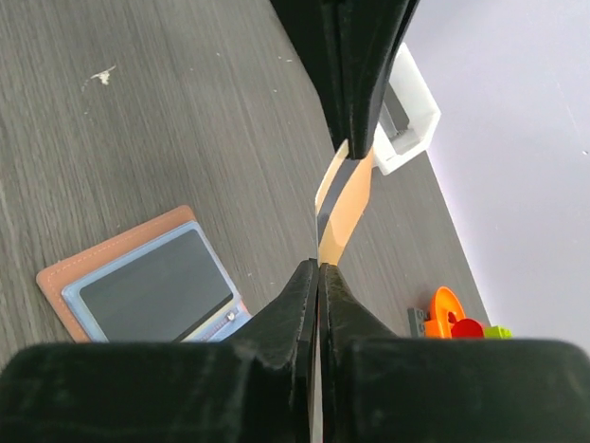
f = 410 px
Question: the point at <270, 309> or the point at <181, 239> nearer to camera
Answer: point at <270, 309>

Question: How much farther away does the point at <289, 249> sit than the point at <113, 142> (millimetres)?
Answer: 94

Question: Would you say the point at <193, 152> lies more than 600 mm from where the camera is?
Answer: no

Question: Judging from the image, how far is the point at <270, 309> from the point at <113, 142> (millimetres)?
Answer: 211

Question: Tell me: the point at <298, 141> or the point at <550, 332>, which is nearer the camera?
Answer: point at <298, 141>

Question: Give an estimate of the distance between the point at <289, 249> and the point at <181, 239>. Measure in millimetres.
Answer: 115

